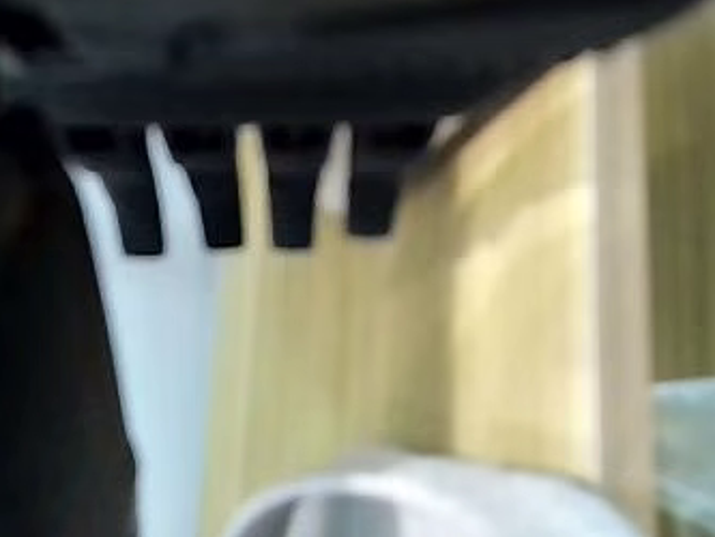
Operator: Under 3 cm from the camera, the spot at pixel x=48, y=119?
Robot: no
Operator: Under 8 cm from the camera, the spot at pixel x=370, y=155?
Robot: no
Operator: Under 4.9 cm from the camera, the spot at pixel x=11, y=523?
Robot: no
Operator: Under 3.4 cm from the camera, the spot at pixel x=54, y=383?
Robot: no
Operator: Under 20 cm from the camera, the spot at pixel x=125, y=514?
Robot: yes
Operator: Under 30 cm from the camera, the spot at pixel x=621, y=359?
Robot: yes
